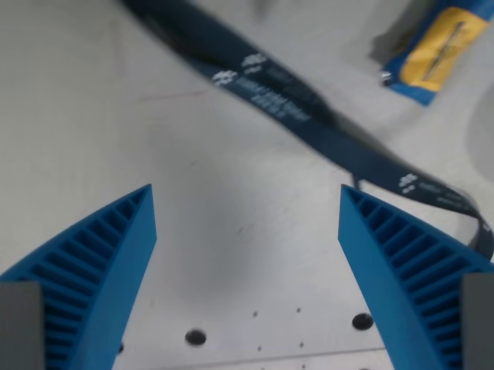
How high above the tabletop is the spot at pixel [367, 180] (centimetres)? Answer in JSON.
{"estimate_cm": 1.8}
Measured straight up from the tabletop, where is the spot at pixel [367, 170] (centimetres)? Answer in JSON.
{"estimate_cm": 1.8}
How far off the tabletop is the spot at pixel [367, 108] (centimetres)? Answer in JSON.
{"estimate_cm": 0.0}
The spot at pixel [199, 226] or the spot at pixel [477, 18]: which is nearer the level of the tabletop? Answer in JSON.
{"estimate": "spot at pixel [199, 226]"}
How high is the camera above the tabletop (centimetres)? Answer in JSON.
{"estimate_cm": 31.1}
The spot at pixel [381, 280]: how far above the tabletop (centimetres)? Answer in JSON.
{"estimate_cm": 21.0}
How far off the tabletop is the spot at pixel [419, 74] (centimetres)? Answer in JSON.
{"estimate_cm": 3.0}
